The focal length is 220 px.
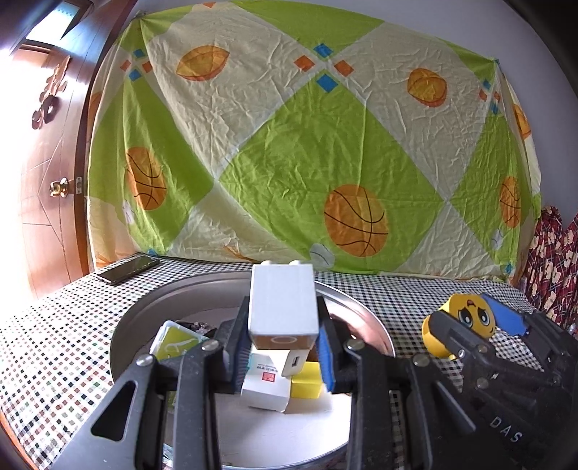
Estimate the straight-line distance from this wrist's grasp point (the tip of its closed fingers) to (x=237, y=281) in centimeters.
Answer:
19.7

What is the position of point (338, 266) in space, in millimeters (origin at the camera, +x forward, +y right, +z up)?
(514, 134, -47)

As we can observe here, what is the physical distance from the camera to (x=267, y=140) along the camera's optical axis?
42.3 cm

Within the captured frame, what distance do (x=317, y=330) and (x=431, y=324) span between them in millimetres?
93

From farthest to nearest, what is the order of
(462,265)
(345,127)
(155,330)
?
(462,265), (345,127), (155,330)

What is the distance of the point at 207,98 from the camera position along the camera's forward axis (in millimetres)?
399

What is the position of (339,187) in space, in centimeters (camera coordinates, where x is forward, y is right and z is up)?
(44.1, 11.9, 12.6)

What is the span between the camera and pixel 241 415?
148mm

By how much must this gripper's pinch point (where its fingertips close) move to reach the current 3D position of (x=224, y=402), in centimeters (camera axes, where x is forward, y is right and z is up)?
(2.9, -5.2, -10.5)

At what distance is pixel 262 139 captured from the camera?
16.66 inches

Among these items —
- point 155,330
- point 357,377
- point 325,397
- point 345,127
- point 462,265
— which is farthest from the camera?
point 462,265

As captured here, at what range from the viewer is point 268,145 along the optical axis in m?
0.426

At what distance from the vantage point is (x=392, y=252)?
0.477 m

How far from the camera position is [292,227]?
484 mm

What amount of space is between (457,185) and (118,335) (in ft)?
2.250

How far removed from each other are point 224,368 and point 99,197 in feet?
2.179

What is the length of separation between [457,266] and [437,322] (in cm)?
51.6

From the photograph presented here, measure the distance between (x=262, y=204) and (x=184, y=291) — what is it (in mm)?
266

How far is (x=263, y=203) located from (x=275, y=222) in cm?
4.9

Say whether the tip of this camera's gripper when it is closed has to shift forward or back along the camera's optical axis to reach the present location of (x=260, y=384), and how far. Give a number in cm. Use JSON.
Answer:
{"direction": "forward", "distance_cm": 2.9}

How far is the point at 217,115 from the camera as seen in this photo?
1.346 feet

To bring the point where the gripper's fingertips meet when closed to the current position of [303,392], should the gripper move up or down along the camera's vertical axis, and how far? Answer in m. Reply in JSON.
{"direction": "down", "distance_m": 0.099}

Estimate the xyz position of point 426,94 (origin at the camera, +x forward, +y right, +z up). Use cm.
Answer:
(36.0, 35.7, 38.0)

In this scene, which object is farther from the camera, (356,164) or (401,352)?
(356,164)

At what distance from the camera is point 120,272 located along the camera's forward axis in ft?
1.284

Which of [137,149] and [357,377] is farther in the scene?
[137,149]

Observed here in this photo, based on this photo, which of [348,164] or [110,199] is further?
[110,199]
